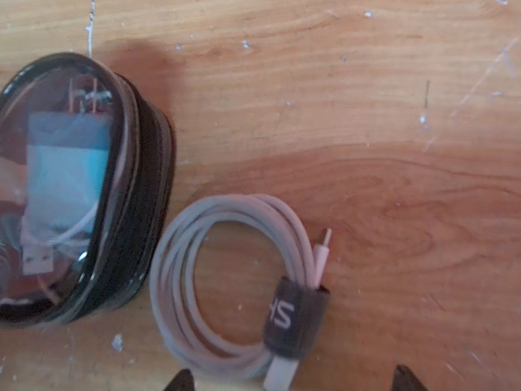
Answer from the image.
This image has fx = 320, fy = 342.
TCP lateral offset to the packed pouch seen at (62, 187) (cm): left 10
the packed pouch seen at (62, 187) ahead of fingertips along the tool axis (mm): 57
